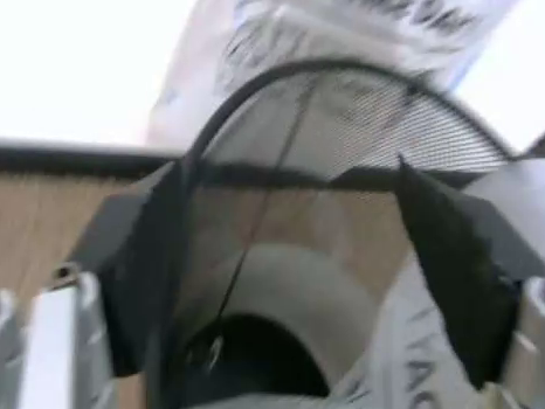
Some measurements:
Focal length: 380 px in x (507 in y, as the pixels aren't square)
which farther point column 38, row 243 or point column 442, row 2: Point column 38, row 243
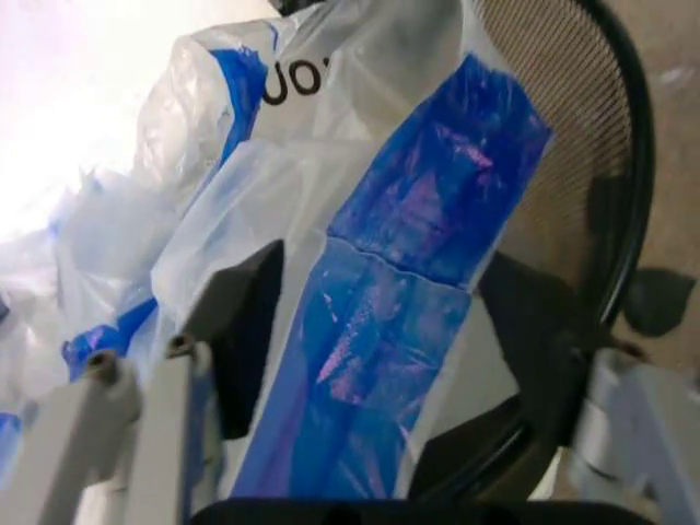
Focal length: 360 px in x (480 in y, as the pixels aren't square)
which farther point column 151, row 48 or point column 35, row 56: Point column 151, row 48
